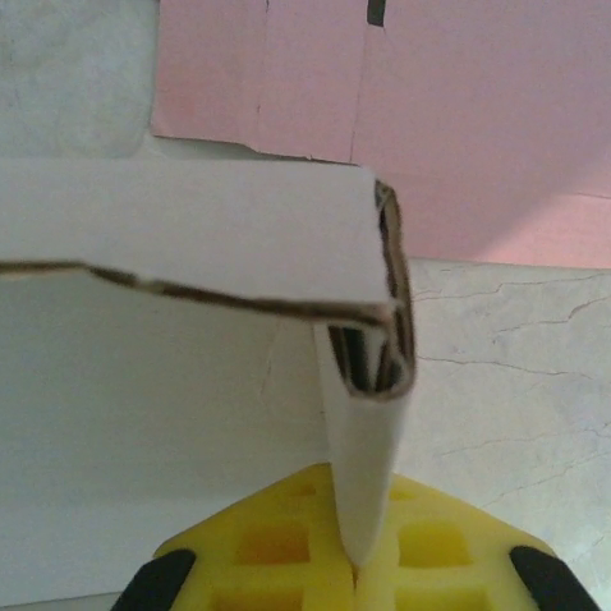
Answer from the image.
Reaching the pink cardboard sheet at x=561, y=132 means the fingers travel 0.08 m to the right, 0.05 m up and 0.13 m forward.
